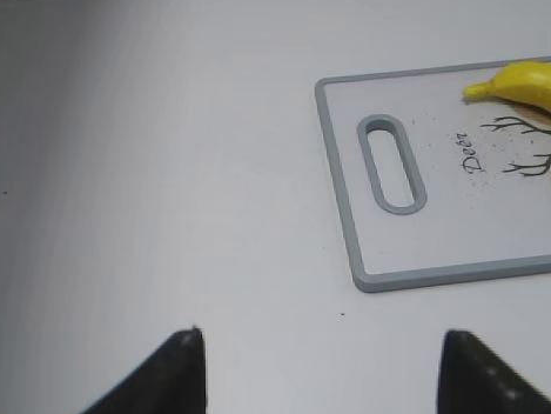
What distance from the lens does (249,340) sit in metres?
0.37

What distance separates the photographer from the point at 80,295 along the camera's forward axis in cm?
40.4

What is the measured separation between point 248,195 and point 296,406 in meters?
0.17

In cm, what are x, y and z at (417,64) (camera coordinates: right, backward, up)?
(13.6, -54.8, 13.6)

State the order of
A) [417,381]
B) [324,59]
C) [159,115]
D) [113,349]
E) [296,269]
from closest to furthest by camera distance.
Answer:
[417,381]
[113,349]
[296,269]
[159,115]
[324,59]

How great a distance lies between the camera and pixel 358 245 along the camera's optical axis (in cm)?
40.9

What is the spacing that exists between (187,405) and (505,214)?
0.36 m

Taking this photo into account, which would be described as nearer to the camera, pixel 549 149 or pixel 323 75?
pixel 549 149

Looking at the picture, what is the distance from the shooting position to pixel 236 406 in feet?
1.13

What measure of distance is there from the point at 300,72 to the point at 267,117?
0.07 m

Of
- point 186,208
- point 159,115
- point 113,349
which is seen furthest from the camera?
point 159,115

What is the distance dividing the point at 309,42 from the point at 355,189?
0.21 m

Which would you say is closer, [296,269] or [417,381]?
[417,381]

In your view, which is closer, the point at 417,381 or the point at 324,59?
the point at 417,381

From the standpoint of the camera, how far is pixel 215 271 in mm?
410

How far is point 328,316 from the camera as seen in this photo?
0.38m

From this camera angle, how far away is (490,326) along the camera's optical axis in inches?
14.46

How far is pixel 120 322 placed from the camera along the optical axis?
0.39 meters

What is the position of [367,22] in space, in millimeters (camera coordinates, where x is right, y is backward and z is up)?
(95, -597, 190)

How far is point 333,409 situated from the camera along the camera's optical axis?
340 millimetres

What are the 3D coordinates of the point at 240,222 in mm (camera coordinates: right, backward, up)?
(-26, -437, -12)

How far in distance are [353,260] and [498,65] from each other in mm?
266

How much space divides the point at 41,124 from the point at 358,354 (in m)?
0.35
